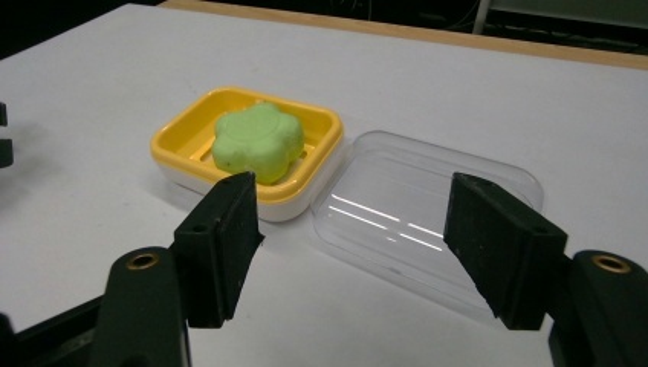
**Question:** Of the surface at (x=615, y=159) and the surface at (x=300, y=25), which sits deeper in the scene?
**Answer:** The surface at (x=300, y=25) is the farther one.

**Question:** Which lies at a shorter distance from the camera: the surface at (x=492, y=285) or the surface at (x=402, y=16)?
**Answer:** Closer: the surface at (x=492, y=285)

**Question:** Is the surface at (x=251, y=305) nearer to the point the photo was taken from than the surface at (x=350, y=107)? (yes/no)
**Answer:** yes

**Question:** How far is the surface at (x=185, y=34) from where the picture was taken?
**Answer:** Maybe 45.5 centimeters.

